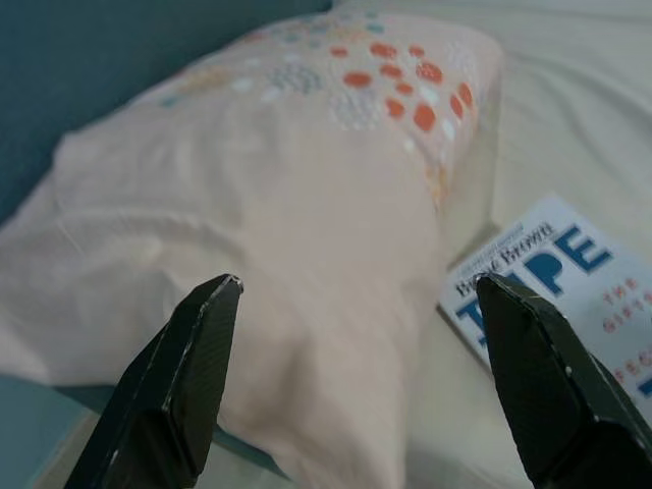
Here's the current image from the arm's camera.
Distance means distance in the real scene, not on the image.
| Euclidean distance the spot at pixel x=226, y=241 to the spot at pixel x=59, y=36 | 249 millimeters |
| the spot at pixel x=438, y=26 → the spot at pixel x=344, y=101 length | 273 millimeters |
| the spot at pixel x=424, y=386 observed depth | 347 millimeters |
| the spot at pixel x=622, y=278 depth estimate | 330 millimeters |
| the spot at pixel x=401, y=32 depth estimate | 527 millimeters |
